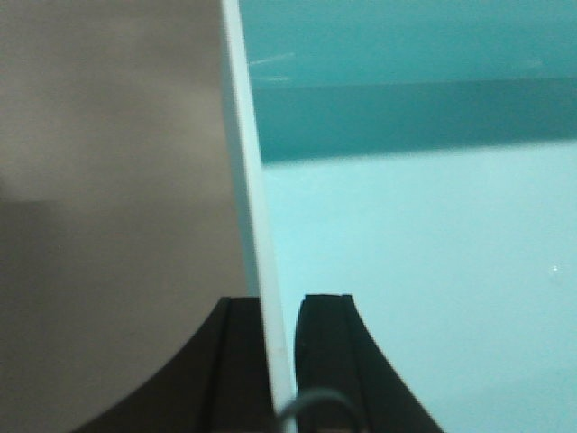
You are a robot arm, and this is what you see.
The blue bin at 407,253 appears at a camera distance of 21.7 cm.
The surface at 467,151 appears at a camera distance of 23.4 cm.
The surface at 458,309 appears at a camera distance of 21.4 cm.
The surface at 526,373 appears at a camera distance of 21.2 cm.
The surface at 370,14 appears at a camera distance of 21.4 cm.
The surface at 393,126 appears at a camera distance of 23.3 cm.
